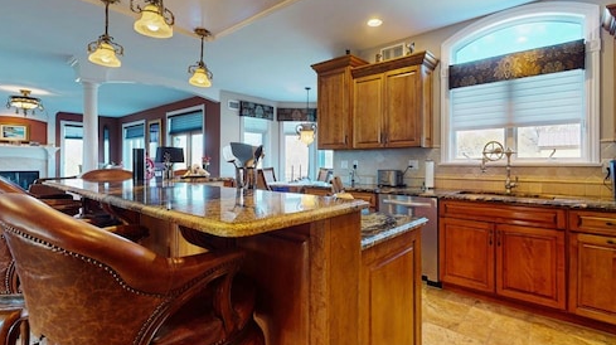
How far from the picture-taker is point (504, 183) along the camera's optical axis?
2.95m

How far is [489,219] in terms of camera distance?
8.20 feet

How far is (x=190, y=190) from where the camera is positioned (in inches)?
67.8

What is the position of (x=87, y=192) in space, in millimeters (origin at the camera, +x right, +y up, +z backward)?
(-1072, -91, -1632)

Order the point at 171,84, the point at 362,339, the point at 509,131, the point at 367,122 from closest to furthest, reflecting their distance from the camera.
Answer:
1. the point at 362,339
2. the point at 509,131
3. the point at 367,122
4. the point at 171,84

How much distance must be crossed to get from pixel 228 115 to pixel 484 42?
5.05 metres

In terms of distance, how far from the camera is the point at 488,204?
8.20ft

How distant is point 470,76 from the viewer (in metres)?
3.12

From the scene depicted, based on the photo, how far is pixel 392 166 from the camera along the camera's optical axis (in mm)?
3805

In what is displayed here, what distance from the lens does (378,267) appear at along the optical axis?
1257mm

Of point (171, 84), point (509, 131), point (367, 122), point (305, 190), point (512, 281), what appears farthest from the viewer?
point (171, 84)

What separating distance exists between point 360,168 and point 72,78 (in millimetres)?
5635

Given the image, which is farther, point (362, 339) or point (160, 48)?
point (160, 48)

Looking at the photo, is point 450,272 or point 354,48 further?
point 354,48

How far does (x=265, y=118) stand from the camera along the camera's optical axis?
7.38 m

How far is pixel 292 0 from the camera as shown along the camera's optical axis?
2872mm

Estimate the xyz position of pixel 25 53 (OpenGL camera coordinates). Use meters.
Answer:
(-3.93, 1.69, -4.67)

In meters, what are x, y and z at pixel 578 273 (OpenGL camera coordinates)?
(1.97, -0.73, -2.11)

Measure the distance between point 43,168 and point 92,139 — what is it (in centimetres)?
605

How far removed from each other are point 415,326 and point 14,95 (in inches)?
381

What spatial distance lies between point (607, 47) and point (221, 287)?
3451 millimetres

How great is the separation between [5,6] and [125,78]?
2.12m

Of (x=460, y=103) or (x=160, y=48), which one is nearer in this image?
(x=460, y=103)
